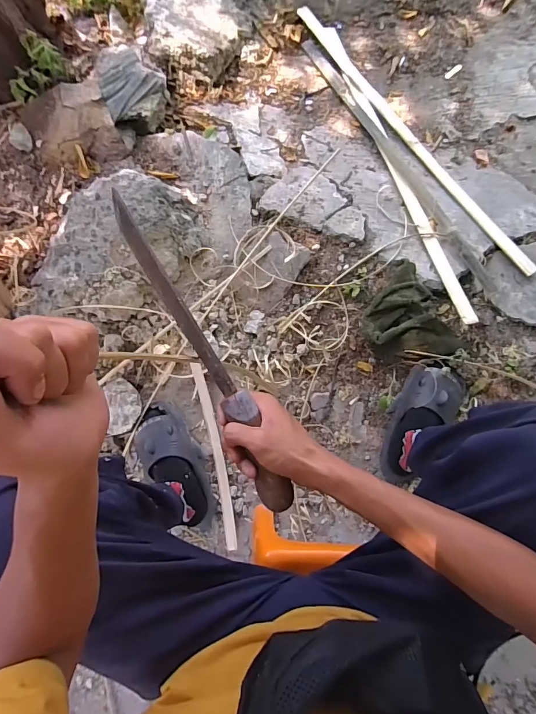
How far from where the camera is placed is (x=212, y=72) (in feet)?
3.47

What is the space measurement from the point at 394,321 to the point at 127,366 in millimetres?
627

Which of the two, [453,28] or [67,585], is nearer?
[67,585]

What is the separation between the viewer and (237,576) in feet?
1.88

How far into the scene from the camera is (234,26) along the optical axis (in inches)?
42.70

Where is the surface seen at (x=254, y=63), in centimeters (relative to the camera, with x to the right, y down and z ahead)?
(-3.5, -83.3, 113.0)

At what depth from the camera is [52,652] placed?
1.132 ft

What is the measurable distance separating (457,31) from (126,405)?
1.42 metres

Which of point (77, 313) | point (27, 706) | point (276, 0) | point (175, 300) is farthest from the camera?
point (276, 0)

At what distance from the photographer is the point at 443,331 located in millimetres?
867

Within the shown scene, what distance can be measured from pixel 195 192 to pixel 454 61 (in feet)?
2.90

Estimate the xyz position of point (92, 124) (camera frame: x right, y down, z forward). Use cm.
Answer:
(-38.3, -51.0, 88.8)

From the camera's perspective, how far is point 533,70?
1.13 m

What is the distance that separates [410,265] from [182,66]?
0.78 m

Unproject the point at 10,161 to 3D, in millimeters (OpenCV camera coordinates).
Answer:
(-575, -439, 914)

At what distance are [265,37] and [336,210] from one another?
62.0 cm

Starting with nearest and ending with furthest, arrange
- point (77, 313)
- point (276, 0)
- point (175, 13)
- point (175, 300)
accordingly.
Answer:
point (175, 300) < point (77, 313) < point (175, 13) < point (276, 0)

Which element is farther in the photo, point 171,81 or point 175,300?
point 171,81

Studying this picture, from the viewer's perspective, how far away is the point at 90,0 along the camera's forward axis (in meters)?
1.31

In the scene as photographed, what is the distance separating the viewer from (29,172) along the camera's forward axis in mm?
904

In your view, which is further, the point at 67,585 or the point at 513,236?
the point at 513,236

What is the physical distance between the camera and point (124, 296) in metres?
0.87

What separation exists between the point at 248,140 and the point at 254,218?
0.792 ft
